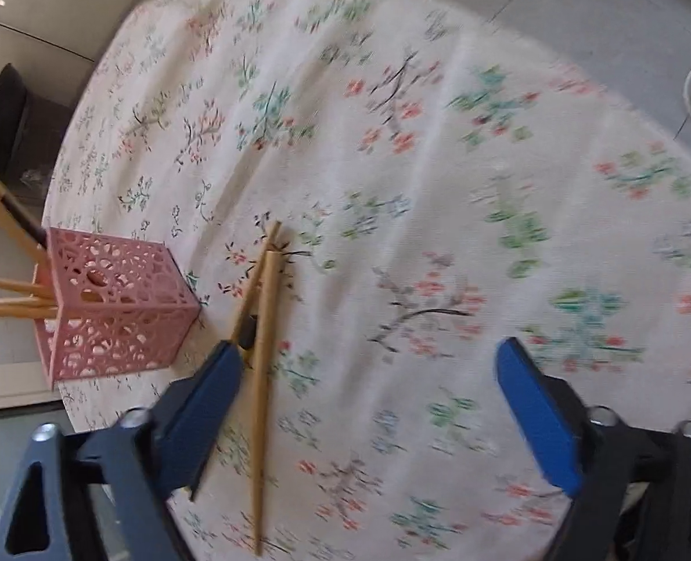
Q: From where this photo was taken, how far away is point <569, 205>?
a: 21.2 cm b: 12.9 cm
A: b
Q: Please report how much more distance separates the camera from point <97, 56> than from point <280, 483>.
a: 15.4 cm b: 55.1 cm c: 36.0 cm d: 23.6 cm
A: b
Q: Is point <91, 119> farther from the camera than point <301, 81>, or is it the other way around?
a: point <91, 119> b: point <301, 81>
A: a
